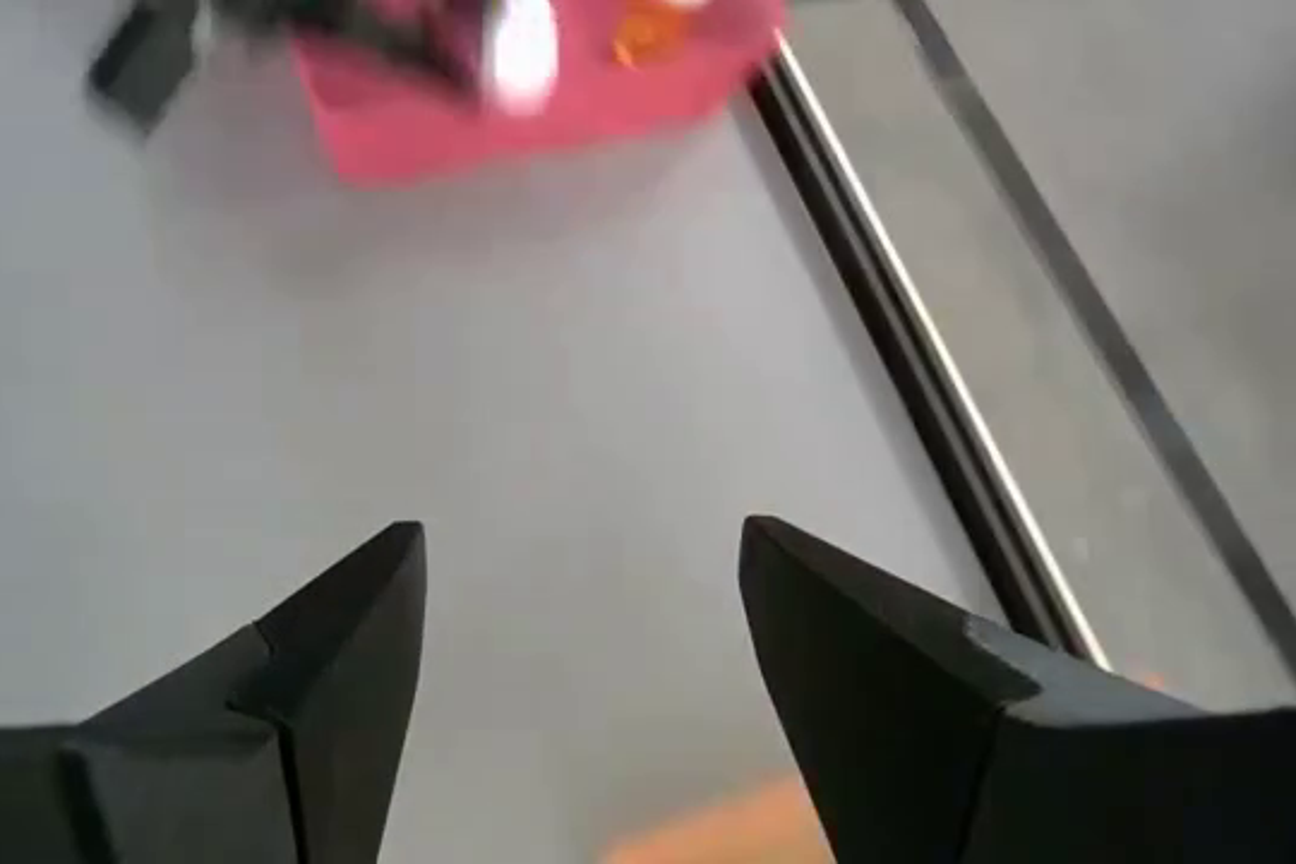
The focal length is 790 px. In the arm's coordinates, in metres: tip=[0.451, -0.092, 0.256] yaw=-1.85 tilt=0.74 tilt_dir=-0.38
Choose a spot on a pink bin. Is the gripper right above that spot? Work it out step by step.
Pink bin: at (399, 135)
Where the gripper would land: (503, 688)
Offset right in the picture ~ -0.061 m
Offset up in the picture ~ 0.275 m
Picture right, in the arm's axes = (cos(yaw), sin(yaw)) = (cos(-1.85), sin(-1.85)) = (-0.276, -0.961)
Picture up, in the arm's axes = (-sin(yaw), cos(yaw)) = (0.961, -0.276)
Move = offset right * picture right + offset up * picture up = -0.061 * (-0.276, -0.961) + 0.275 * (0.961, -0.276) = (0.281, -0.017) m
Goal = tip + move = (0.451, -0.092) + (0.281, -0.017) = (0.732, -0.109) m
Distance to move = sqrt(0.281**2 + (-0.017)**2) = 0.282 m
Lined up (within 0.02 m)? 0.282 >= 0.02, so no
